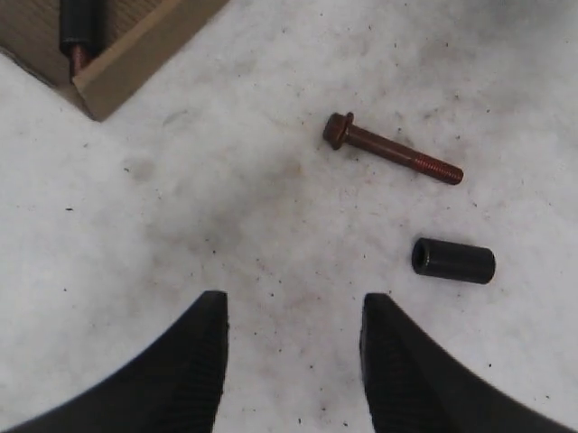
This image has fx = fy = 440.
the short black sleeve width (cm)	1.7
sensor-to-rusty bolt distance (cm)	22.1
